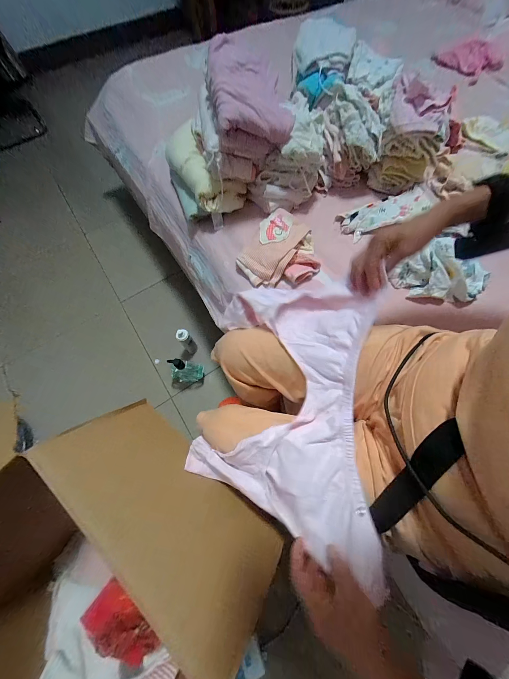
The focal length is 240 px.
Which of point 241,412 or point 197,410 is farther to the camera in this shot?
point 197,410

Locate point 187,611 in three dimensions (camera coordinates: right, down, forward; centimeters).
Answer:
(-7.9, 32.0, 28.5)

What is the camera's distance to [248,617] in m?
0.310

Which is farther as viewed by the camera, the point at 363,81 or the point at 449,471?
the point at 363,81

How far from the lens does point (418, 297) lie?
505 millimetres

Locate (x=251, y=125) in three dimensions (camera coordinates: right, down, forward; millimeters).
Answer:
(-5, -412, 465)

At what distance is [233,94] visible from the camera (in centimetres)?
45.7

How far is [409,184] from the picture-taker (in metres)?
0.627

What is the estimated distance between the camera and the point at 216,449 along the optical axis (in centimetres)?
40.9

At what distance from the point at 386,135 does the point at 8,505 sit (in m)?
1.244

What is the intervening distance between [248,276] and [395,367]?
357 mm

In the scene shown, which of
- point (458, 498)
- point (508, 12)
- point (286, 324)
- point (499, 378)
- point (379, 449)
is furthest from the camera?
point (508, 12)

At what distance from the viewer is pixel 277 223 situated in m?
0.558

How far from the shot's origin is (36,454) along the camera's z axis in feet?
1.087

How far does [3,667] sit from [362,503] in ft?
2.422

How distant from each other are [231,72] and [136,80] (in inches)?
29.36

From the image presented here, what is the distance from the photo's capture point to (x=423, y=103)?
0.496m

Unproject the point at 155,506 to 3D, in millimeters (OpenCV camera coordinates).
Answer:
(-143, 241, 349)

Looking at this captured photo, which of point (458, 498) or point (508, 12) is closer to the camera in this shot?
point (458, 498)

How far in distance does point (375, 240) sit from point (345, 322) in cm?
12.6

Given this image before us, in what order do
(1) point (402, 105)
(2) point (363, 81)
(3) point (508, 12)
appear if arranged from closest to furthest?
(1) point (402, 105) < (2) point (363, 81) < (3) point (508, 12)

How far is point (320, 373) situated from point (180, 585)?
0.329m

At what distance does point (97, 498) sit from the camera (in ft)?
1.064
